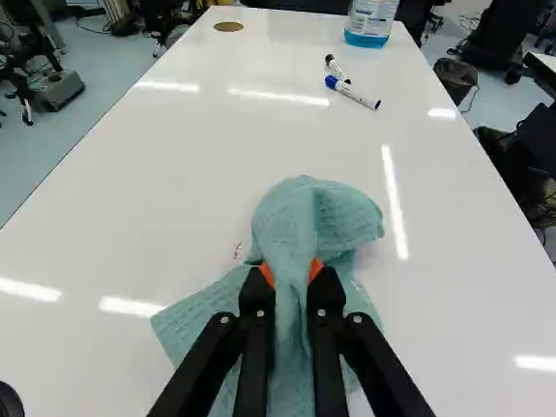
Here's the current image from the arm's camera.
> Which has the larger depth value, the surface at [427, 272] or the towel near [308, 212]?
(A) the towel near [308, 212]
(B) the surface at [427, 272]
B
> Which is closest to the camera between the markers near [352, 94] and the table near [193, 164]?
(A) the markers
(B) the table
B
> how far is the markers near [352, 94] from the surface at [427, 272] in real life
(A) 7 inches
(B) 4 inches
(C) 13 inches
C
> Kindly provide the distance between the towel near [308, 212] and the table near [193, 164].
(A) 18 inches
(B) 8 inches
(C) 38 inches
B
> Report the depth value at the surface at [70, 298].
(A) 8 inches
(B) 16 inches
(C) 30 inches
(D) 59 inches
A
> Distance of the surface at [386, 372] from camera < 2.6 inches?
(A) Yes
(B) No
B
